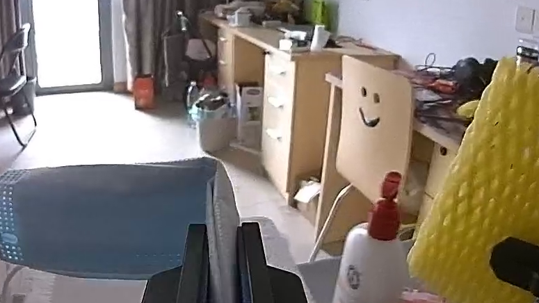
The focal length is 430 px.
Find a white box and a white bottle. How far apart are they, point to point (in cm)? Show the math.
White box: at (251, 97), depth: about 254.0 cm
White bottle: at (371, 273), depth: about 31.5 cm
Gap across the image: about 28.9 cm
Depth gap = 254.0 - 31.5 = 222.5 cm
Total distance = sqrt(gap across the image^2 + depth gap^2) = sqrt(28.9^2 + 222.5^2) = 224.4 cm
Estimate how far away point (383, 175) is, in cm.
117.7
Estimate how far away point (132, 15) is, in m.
3.432
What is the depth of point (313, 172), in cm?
196.9
